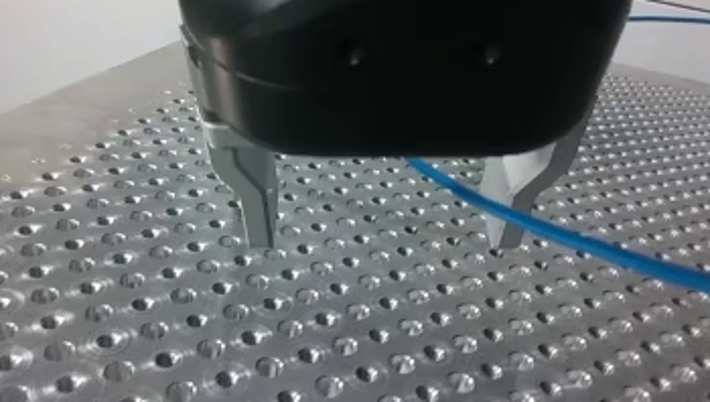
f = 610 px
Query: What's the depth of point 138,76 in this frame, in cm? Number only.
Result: 40.4
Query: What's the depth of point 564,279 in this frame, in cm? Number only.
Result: 27.5
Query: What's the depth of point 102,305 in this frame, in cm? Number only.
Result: 20.6
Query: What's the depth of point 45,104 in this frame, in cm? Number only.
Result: 33.8
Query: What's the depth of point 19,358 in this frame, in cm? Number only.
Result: 18.0
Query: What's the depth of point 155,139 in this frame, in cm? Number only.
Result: 32.4
